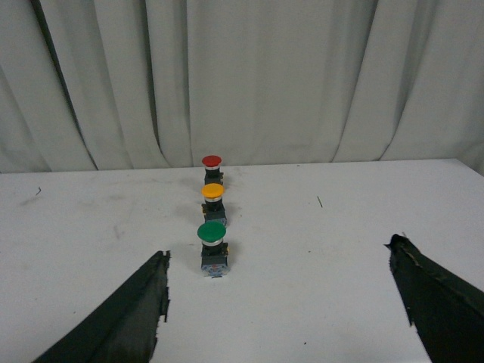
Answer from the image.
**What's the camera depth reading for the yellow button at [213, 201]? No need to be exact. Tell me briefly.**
Maybe 0.48 metres.

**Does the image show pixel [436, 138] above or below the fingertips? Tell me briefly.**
In the image, pixel [436, 138] is above the fingertips.

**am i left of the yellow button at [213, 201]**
no

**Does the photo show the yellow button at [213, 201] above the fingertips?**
Yes.

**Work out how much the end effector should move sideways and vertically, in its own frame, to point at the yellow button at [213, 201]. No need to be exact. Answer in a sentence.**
Move 0.06 metres left and 0.20 metres down.

